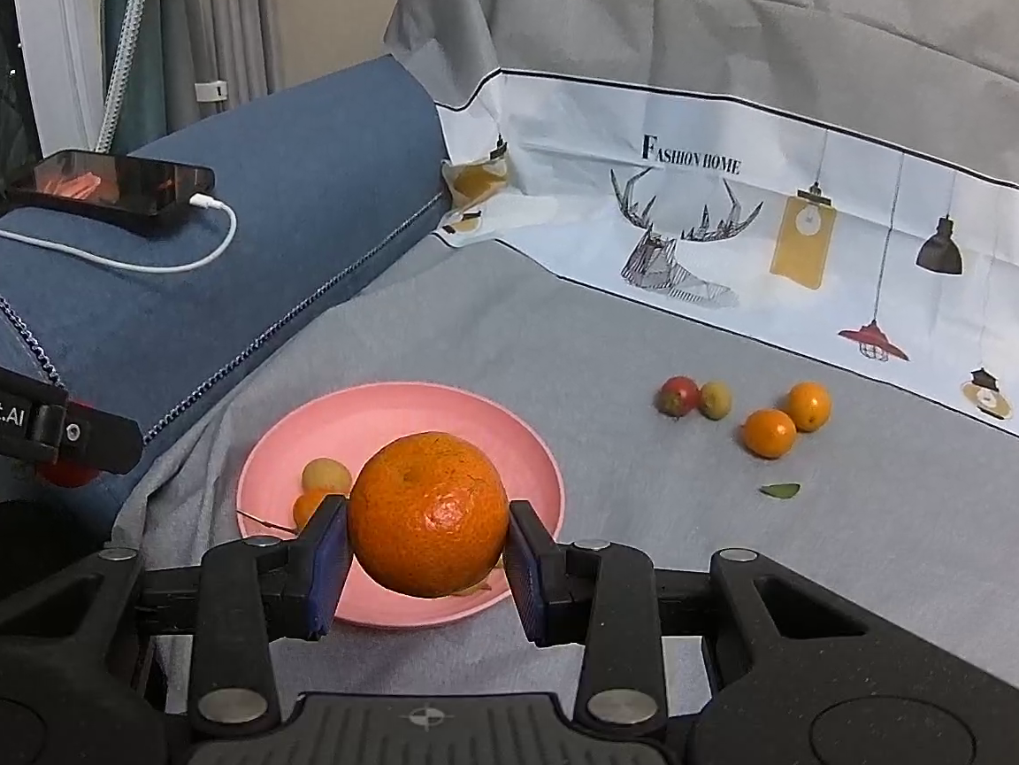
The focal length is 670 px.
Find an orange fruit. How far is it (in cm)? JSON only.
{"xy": [427, 514], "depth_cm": 12.4}
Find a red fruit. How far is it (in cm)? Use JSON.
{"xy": [678, 398], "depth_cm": 48.2}
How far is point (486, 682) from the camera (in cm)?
31.6
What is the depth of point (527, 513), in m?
0.130
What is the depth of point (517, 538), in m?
0.121
